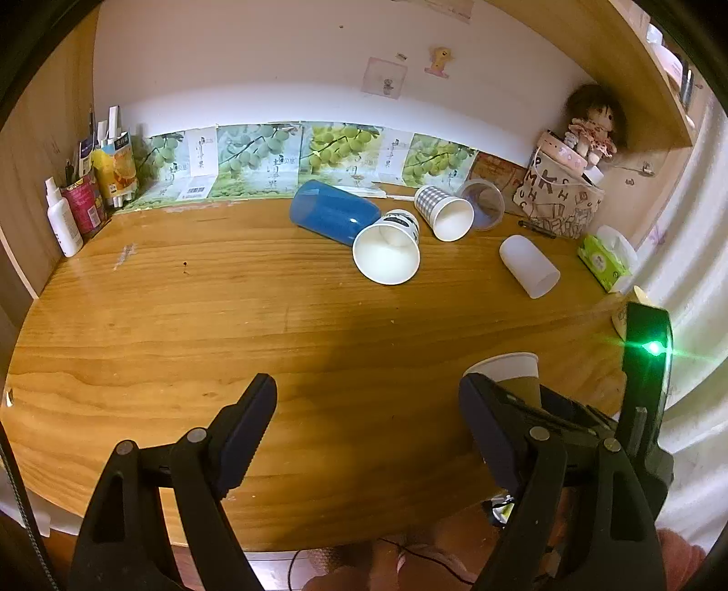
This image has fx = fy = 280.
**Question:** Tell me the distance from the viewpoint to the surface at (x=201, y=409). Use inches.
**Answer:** 7.4

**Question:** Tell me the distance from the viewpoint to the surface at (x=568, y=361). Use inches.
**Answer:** 11.6

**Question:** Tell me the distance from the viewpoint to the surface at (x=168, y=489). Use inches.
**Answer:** 5.4

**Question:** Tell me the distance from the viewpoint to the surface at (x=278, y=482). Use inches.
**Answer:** 6.6

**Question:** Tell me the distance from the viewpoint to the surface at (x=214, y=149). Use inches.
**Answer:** 15.5

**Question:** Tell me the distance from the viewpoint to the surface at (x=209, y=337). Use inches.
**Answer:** 9.1

